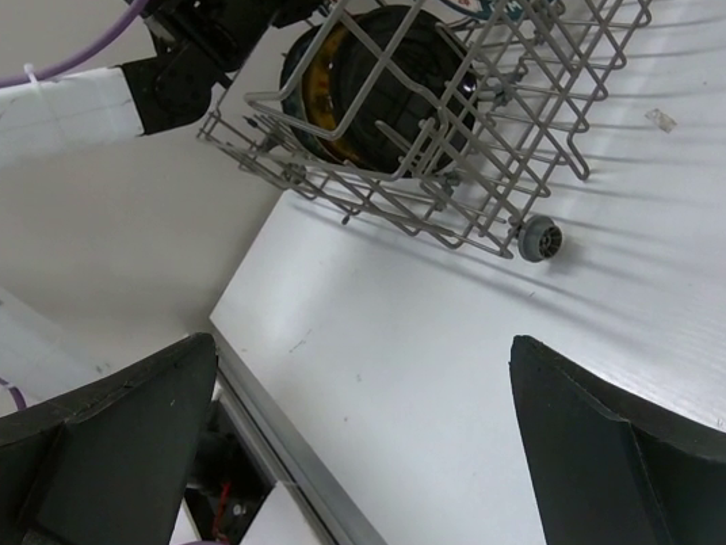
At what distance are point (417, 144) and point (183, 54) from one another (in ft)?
0.770

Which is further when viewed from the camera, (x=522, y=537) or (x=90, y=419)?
(x=522, y=537)

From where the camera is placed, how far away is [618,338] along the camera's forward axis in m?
0.340

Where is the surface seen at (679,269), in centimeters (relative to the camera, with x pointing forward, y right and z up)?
(33.0, 20.2, 0.2)

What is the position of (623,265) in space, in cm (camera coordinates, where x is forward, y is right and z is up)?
(36.0, 18.0, 0.5)

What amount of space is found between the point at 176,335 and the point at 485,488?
1.985 feet

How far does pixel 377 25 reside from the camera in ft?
1.483

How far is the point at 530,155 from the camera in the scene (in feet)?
1.349

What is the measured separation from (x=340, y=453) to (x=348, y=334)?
0.123 metres

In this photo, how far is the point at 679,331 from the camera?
31.3 cm

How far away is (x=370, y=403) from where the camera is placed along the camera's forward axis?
0.483m

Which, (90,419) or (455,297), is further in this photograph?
(455,297)

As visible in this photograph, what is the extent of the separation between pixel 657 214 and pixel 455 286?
0.172 meters

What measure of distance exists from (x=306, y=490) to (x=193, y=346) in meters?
0.404

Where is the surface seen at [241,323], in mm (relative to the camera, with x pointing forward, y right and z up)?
(741, -167, -70)

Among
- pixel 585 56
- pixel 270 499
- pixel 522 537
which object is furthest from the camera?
pixel 270 499

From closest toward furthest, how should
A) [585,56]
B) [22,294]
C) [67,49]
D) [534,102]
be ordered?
[585,56] < [534,102] < [67,49] < [22,294]

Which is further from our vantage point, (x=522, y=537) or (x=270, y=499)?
(x=270, y=499)

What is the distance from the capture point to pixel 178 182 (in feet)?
2.515

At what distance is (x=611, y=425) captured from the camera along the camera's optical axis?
81mm

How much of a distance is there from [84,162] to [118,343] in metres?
0.267

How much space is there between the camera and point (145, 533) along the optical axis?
10.7 cm

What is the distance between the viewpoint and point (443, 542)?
36.7 cm
